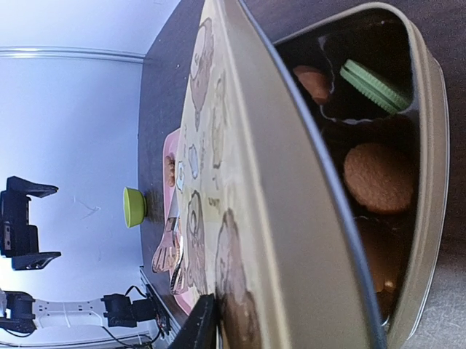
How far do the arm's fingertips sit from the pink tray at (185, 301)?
14.3in.

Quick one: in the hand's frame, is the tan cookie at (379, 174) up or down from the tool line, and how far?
Up by 1.9in.

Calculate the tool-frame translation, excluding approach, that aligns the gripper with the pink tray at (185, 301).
Left by 3.7in; down by 11.1in.

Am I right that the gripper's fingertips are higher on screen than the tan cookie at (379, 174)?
No.

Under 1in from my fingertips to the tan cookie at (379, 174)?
no

